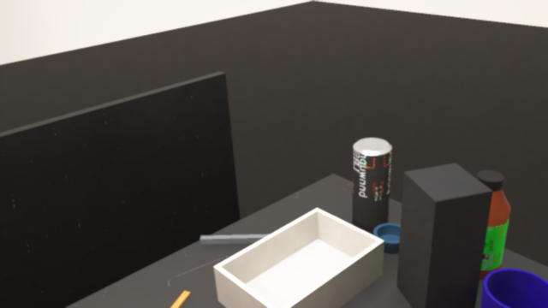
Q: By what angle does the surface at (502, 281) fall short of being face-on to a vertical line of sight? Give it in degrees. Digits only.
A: 89
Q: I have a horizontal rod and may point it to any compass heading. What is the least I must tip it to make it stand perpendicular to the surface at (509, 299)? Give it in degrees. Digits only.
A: 4
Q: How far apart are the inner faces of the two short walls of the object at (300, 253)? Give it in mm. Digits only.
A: 169
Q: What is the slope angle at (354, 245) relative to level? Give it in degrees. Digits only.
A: 90
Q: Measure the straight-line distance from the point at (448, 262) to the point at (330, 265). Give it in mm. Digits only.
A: 173
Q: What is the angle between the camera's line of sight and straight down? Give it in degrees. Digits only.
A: 64
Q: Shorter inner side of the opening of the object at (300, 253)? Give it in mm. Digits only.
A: 104
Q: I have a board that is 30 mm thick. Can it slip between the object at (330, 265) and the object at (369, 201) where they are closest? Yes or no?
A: yes
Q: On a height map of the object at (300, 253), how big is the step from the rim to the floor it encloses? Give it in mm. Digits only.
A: 48
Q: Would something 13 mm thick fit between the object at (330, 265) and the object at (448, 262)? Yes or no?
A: yes
